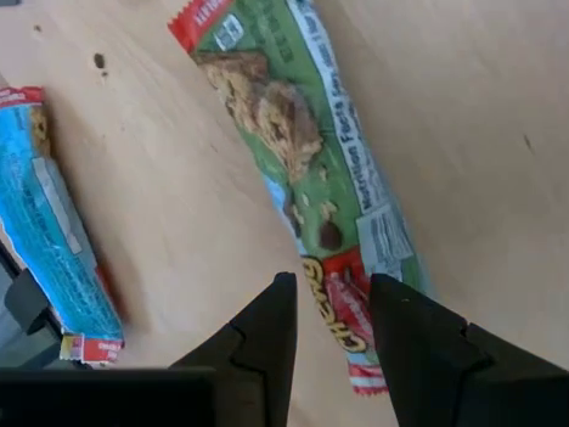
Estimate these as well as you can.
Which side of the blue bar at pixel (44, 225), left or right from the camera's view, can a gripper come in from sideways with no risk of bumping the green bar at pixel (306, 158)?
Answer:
Left
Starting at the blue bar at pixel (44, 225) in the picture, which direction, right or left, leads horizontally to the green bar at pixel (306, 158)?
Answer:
Right
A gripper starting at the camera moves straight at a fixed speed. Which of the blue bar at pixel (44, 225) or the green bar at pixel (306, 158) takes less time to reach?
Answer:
The green bar
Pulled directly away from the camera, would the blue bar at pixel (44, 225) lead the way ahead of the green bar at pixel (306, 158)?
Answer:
Yes
